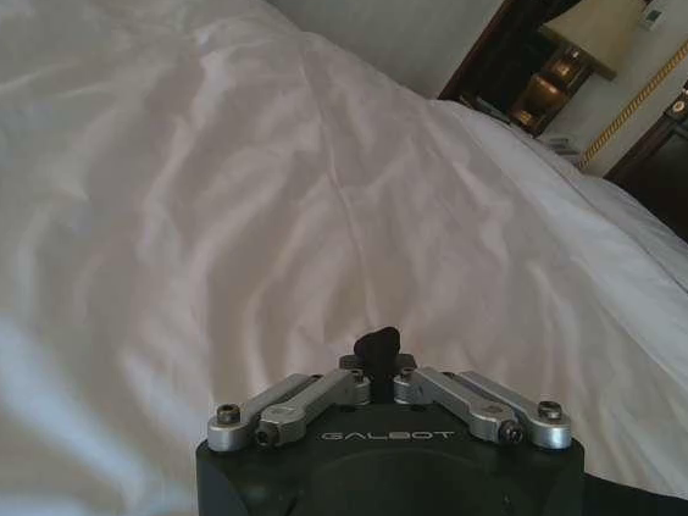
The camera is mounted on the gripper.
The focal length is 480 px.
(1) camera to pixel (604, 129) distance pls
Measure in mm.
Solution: 2283
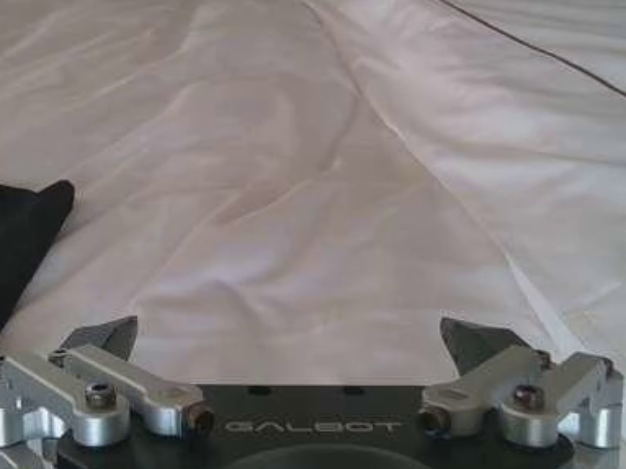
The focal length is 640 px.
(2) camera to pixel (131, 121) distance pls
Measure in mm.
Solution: 682
